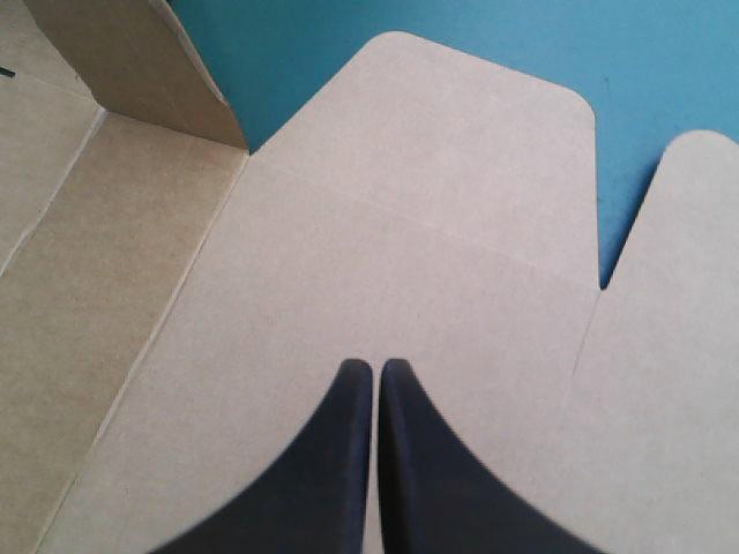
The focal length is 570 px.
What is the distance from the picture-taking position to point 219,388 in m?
0.27

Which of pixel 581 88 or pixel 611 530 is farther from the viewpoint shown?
pixel 581 88

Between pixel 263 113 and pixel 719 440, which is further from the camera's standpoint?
pixel 263 113

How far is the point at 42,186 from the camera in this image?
1.016 ft

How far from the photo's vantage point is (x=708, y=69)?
30.1 centimetres

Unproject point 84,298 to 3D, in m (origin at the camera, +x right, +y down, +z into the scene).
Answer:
(-0.142, 0.024, 0.289)

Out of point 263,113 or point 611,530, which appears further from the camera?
point 263,113

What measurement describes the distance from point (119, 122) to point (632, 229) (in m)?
0.28

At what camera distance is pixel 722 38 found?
0.30 metres

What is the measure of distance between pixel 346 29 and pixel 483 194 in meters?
0.12

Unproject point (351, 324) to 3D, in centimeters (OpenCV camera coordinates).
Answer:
(-0.8, 3.6, 27.6)

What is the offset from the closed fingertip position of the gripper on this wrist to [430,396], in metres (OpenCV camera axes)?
(0.027, 0.035, 0.142)

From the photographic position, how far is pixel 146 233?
0.30 meters

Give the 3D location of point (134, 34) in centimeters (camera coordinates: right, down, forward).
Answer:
(-9.5, -8.8, 23.4)

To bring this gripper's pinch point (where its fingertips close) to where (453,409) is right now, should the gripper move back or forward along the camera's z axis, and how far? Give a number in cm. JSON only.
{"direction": "forward", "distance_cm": 13.9}

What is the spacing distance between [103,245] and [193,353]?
77mm

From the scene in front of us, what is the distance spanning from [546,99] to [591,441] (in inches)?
6.73

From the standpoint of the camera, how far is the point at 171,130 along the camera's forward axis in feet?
1.03

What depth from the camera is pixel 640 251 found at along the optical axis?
277 millimetres

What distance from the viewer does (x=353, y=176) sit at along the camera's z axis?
29.8 cm

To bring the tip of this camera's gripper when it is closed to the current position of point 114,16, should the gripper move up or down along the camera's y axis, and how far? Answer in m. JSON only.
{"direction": "up", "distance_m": 0.125}

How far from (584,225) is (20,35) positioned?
1.108ft

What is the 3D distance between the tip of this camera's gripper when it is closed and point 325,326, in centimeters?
15.6

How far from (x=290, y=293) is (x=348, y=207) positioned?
53 mm

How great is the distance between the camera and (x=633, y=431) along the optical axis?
0.25 metres
